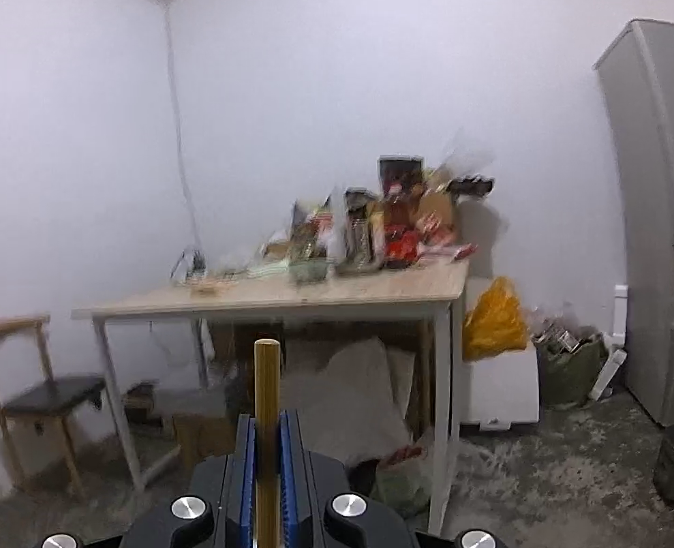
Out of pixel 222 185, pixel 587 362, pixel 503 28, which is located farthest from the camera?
pixel 222 185

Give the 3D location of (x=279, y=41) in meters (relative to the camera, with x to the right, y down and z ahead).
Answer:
(-0.287, -1.430, 2.275)

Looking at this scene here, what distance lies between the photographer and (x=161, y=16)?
2.424m

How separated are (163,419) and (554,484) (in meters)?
1.708

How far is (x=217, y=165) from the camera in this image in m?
2.495

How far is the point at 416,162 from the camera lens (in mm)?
1793

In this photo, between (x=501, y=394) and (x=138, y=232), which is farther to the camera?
(x=138, y=232)

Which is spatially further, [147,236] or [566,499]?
[147,236]

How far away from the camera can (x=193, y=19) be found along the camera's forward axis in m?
2.434

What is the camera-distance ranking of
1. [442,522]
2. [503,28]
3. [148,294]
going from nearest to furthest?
1. [442,522]
2. [148,294]
3. [503,28]

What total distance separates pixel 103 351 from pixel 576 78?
2.520 m

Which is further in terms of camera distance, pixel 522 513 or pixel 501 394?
pixel 501 394

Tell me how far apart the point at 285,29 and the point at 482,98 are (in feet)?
4.007

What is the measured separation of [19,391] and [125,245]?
3.251ft

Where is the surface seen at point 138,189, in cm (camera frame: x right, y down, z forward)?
(-112.0, -51.3, 219.1)

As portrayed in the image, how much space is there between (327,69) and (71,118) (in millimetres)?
1419

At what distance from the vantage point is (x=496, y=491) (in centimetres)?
120.9

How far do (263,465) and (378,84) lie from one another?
232.3 centimetres

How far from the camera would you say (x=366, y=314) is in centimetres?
92.6

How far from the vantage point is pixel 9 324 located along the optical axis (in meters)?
1.321

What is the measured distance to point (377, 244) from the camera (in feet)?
4.541

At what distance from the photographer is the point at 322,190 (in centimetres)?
230.1

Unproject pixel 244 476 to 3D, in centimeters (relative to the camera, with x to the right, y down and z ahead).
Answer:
(-2.0, 4.6, 8.7)
